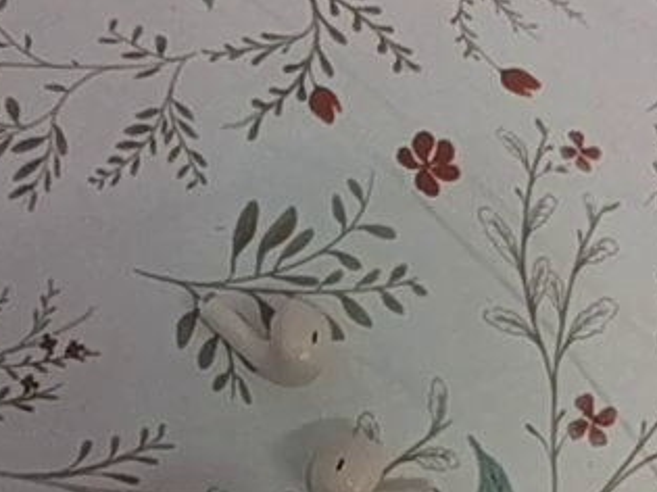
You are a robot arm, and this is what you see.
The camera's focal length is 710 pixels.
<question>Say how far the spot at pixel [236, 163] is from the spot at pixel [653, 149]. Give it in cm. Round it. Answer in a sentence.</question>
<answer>distance from the spot at pixel [236, 163] to the spot at pixel [653, 149] is roughly 12 centimetres</answer>
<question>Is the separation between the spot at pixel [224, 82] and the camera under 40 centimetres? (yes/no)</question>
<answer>yes</answer>
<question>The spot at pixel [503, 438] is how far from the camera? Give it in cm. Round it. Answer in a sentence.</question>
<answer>The spot at pixel [503, 438] has a depth from the camera of 17 centimetres.</answer>
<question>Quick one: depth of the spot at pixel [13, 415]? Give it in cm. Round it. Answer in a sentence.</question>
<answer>The distance from the camera to the spot at pixel [13, 415] is 15 centimetres.</answer>
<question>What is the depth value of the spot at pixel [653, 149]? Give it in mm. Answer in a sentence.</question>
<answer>The distance from the camera to the spot at pixel [653, 149] is 197 millimetres.</answer>
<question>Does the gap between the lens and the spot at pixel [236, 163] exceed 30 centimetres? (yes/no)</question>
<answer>no</answer>
